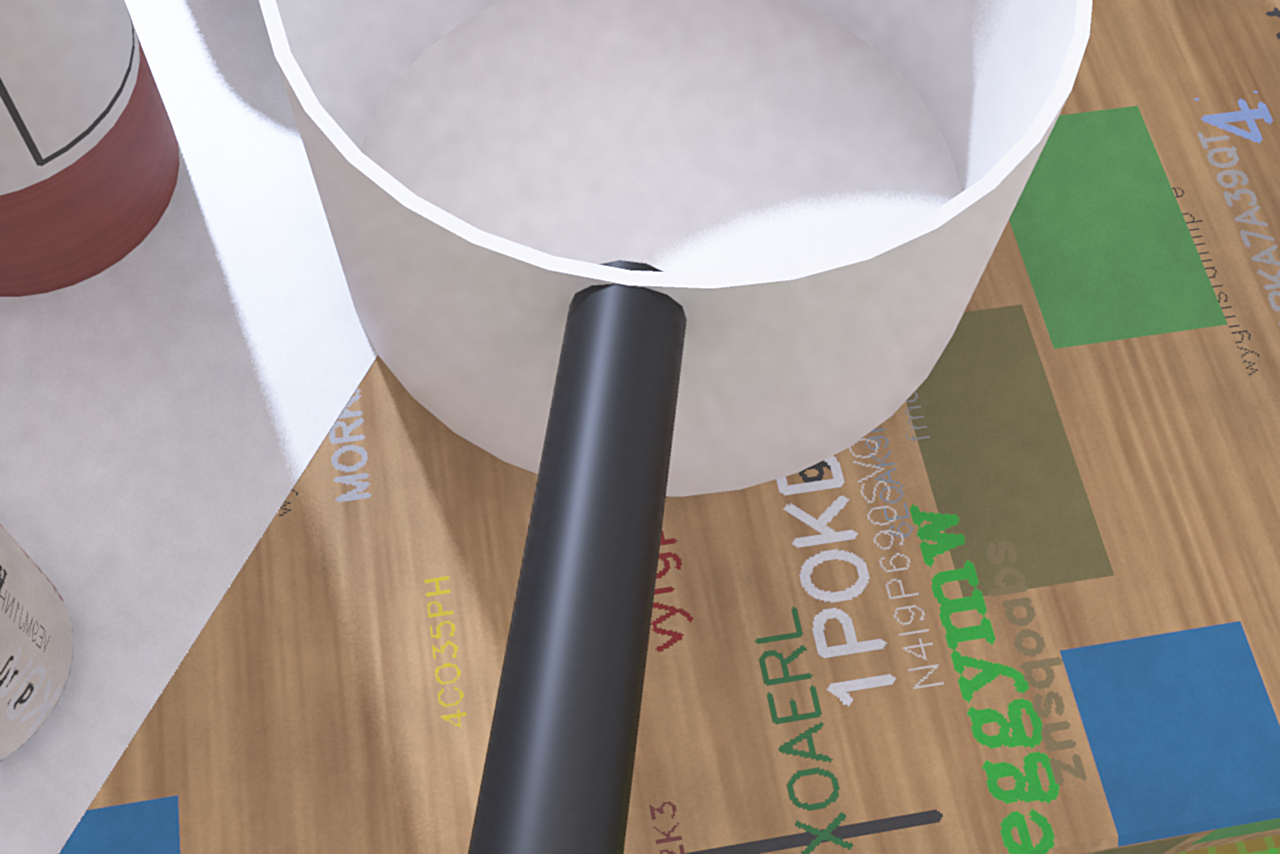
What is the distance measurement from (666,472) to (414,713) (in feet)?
0.35

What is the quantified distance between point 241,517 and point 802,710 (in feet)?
0.45

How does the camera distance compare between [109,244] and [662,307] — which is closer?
[662,307]

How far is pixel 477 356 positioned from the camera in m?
0.31

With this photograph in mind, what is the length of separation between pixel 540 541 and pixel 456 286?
7.2 cm

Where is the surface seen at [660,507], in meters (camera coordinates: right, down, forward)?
(0.003, 0.013, 0.247)

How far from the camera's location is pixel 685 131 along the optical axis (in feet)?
1.30

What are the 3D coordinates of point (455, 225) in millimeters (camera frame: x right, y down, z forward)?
(-33, -37, 272)

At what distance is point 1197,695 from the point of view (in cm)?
33.5

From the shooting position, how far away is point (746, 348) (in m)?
0.29

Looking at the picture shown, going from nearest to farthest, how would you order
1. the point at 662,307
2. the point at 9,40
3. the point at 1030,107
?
the point at 662,307 → the point at 9,40 → the point at 1030,107

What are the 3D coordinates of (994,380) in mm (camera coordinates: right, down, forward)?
(88, -12, 370)

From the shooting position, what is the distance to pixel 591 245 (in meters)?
0.38

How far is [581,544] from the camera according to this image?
0.23m

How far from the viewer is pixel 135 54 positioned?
1.159 ft

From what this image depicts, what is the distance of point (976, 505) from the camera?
1.163 feet

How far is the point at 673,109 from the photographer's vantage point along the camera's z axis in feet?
1.31

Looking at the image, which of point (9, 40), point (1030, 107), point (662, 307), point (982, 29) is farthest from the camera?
point (982, 29)

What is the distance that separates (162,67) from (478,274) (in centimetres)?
17.6

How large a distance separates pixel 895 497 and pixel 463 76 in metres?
0.16

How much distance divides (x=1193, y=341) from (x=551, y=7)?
193 mm

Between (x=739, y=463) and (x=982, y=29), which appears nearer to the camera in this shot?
(x=739, y=463)
